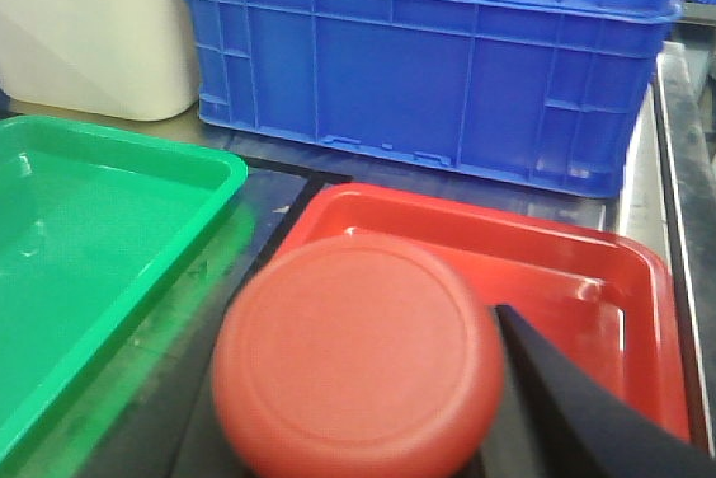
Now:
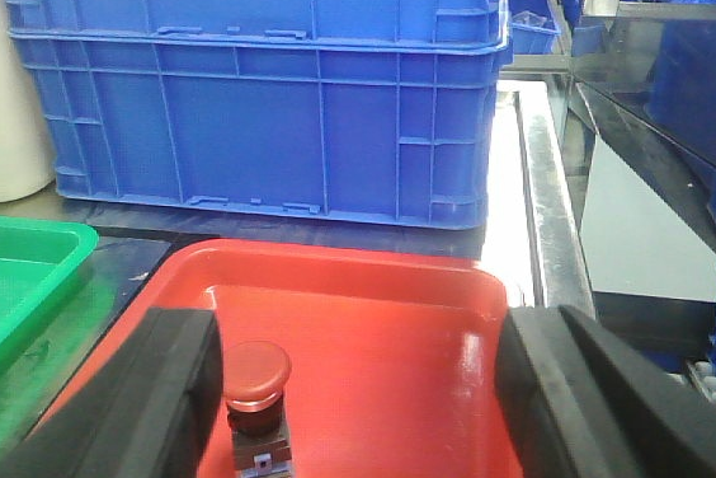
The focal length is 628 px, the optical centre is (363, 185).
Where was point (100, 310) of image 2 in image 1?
[249, 238]
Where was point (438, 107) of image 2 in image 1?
[594, 73]
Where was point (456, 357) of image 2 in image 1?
[591, 327]
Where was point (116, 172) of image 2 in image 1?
[257, 104]
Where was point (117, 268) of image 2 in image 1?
[260, 199]
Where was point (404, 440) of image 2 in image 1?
hidden
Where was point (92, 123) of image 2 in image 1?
[241, 56]
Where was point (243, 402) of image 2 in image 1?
hidden
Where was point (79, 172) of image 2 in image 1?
[222, 101]
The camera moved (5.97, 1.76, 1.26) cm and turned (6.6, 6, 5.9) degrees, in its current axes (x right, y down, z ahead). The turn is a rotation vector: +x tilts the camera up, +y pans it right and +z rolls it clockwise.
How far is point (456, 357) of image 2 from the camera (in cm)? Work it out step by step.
In image 1: (591, 327)
Lens distortion: small
Without the rotation = (591, 327) rotated by (-6.6, -6, -5.9) degrees = (542, 378)
Disparity in x = 542 - 456 = 86 px
Pixels from centre = 542 - 363 = 179 px
Depth = (focal length * move right - pixels from centre * move ahead) / disparity = (628 * 5.97 - 179 * 1.26) / 86 = (3749.16 - 225.54) / 86 = 3523.62 / 86 = 41.0 cm
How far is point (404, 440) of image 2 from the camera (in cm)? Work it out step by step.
In image 1: hidden, so can't triangulate
Estimated depth ≈ 36.2 cm
